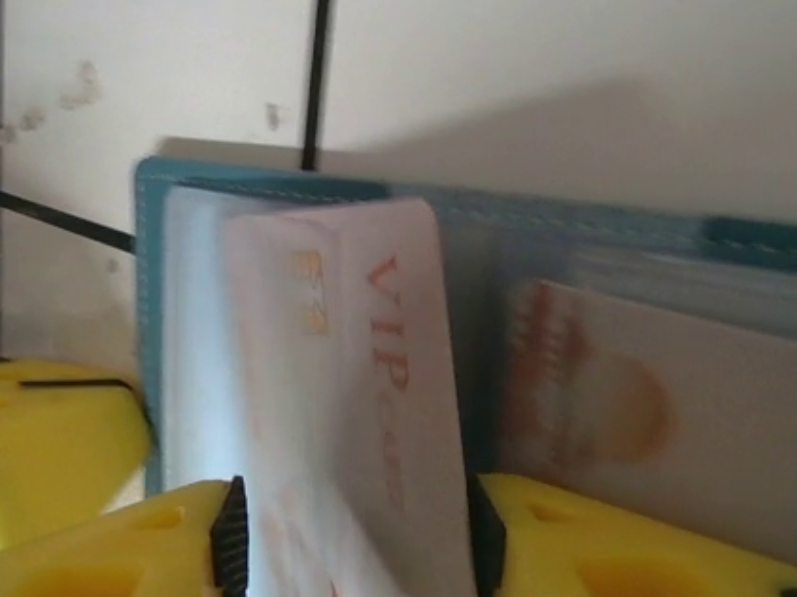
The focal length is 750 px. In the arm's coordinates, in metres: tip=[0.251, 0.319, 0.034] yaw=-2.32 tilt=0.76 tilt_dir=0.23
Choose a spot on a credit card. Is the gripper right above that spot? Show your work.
Credit card: at (340, 386)
Spot straight below the gripper: (362, 513)
Gap right in the image ≈ -0.004 m
Gap up in the image ≈ 0.015 m
Image right, in the arm's axes = (cos(yaw), sin(yaw)) = (cos(-2.32), sin(-2.32)) = (-0.681, -0.732)
Image up, in the arm's axes = (-sin(yaw), cos(yaw)) = (0.732, -0.681)
Move = gap right · image right + gap up · image up = -0.004 · (-0.681, -0.732) + 0.015 · (0.732, -0.681) = (0.014, -0.007) m
Target = tip + move = (0.251, 0.319) + (0.014, -0.007) = (0.265, 0.312) m
Length of the move = √(0.014² + (-0.007)²) = 0.016 m
Lined up (within 0.02 m)? 0.016 < 0.02, so yes
